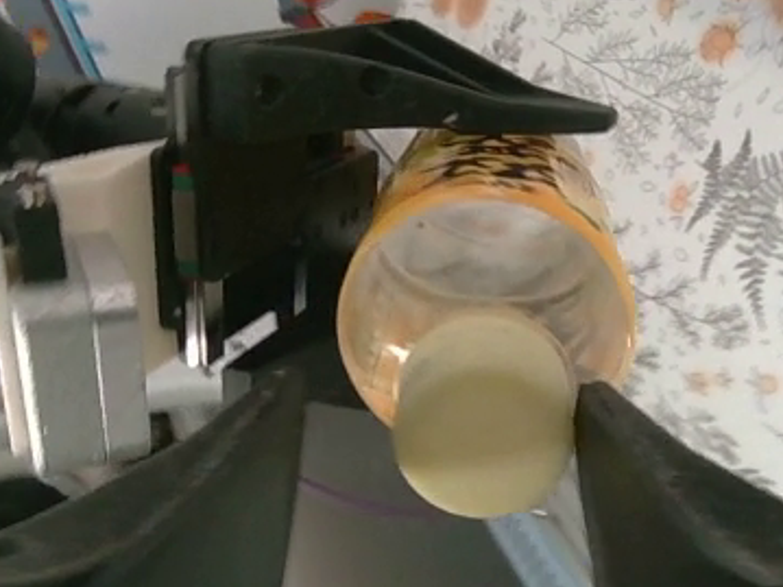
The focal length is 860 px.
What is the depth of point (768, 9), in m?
0.411
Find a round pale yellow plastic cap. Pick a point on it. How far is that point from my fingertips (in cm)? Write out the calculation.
Where the fingertips would meet: pixel (436, 393), depth ≈ 14.9 cm
Round pale yellow plastic cap: pixel (489, 393), depth ≈ 13.7 cm
Forward = object depth - fingertip depth = 13.7 - 14.9 = -1.2 cm
Right of the fingertips ≈ 0.9 cm
Down from the fingertips ≈ -0.1 cm
Total distance = √(forward² + right² + down²) = √((-1.2)² + 0.9² + (-0.1)²) = 1.5 cm
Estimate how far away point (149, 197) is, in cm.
21.4
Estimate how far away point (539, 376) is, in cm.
13.6
